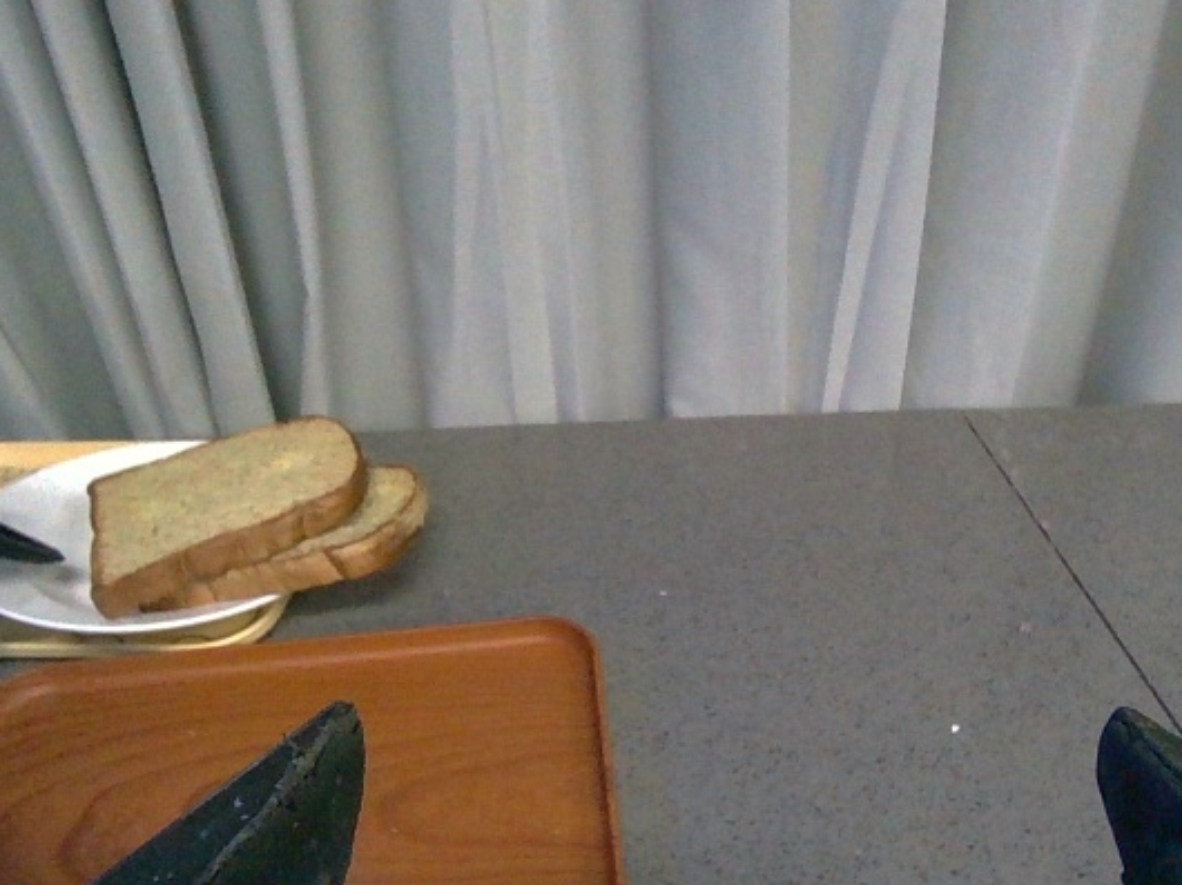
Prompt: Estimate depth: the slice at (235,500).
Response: roughly 18.5 in

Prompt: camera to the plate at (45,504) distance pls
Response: roughly 22.1 in

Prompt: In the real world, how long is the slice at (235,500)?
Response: roughly 5.7 in

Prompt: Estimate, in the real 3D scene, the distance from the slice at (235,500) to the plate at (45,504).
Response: roughly 7.5 in

